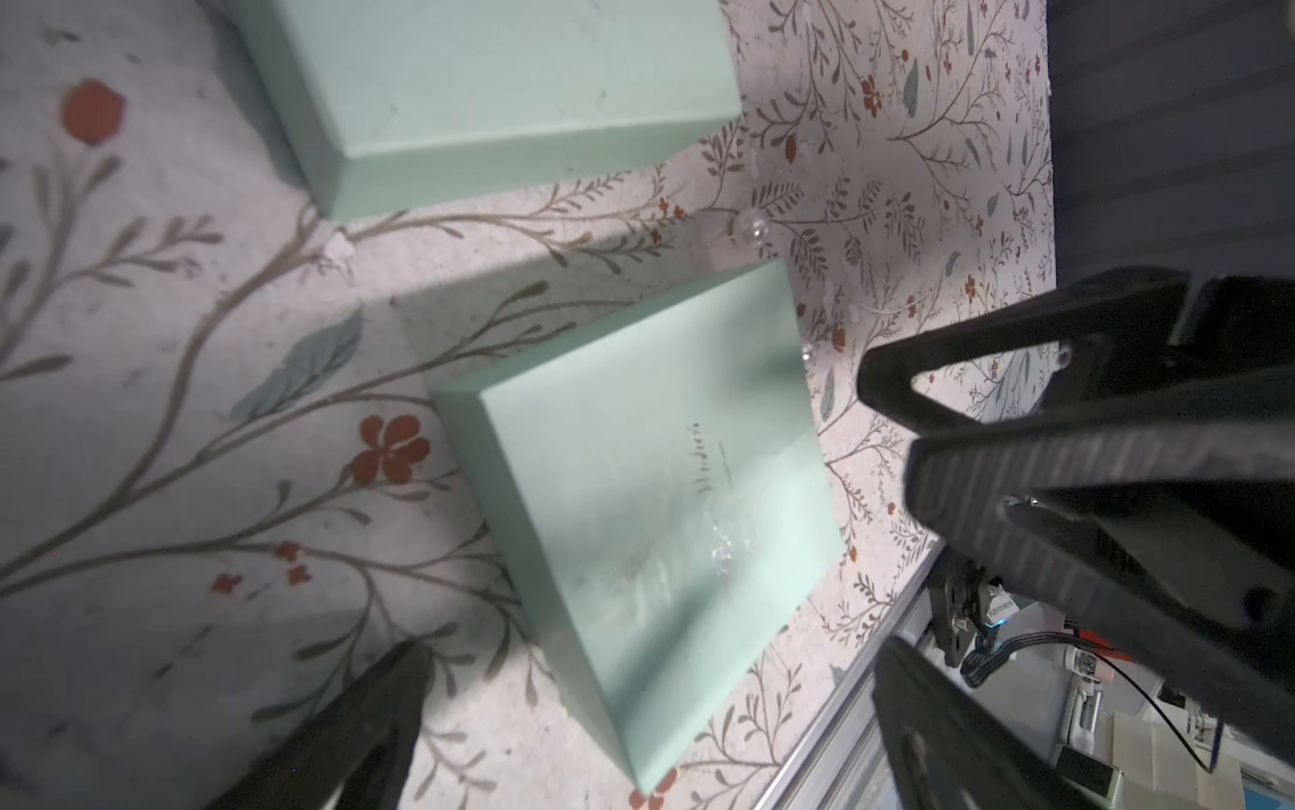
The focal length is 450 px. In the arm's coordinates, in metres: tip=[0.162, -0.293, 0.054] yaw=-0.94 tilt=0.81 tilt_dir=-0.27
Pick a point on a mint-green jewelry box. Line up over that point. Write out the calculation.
Mint-green jewelry box: at (636, 443)
Spot straight below the gripper: (646, 662)
Error right in the picture ~ -0.003 m
Error up in the picture ~ 0.043 m
Picture right, in the arm's axes = (cos(yaw), sin(yaw)) = (cos(-0.94), sin(-0.94)) = (0.590, -0.808)
Picture up, in the arm's axes = (-sin(yaw), cos(yaw)) = (0.808, 0.590)
Move = error right * picture right + error up * picture up = -0.003 * (0.590, -0.808) + 0.043 * (0.808, 0.590) = (0.033, 0.028) m
Target = tip + move = (0.162, -0.293) + (0.033, 0.028) = (0.195, -0.265) m
Length of the move = sqrt(0.033**2 + 0.028**2) = 0.043 m
Lined up before moving (within 0.02 m)? 0.043 >= 0.02, so no
